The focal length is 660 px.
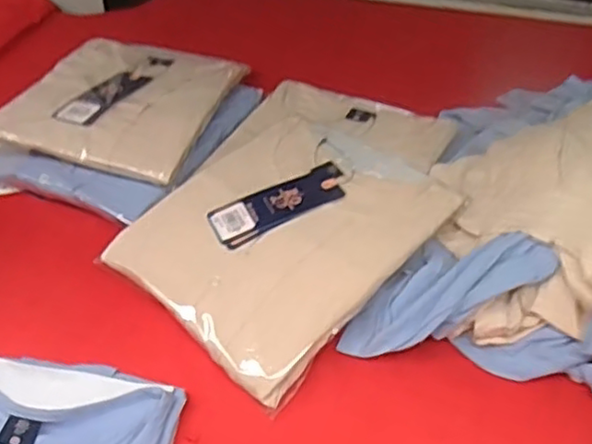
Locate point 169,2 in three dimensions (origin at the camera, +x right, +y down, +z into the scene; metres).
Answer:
(-0.196, -0.341, 1.018)

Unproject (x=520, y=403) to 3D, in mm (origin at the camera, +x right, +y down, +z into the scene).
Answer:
(172, 138, 503)

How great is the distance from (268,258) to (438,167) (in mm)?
214

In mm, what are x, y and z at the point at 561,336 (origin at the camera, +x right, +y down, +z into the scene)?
(205, 89, 508)

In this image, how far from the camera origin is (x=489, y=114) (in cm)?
74.6

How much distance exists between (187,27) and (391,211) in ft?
1.863

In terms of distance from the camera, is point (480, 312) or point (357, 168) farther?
point (357, 168)

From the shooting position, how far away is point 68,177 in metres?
0.656

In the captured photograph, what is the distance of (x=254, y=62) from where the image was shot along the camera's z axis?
3.287 ft

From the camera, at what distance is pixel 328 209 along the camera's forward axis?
1.941 ft

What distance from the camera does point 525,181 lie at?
22.55 inches

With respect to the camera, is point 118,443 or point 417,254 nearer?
point 118,443

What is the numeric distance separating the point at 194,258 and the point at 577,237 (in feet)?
1.019

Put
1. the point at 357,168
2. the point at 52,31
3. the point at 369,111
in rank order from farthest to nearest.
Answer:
1. the point at 52,31
2. the point at 369,111
3. the point at 357,168

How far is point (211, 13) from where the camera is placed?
0.999 meters

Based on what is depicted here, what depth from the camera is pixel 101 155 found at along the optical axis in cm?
64.3

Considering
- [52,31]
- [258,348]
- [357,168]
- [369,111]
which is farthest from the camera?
[52,31]

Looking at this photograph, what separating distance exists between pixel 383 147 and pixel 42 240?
35.0 centimetres

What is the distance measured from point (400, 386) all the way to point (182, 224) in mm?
236

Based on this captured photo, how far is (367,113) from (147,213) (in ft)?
0.921

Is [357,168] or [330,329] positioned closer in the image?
[330,329]

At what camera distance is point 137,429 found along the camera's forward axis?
0.479 meters

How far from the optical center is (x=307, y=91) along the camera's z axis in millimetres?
779
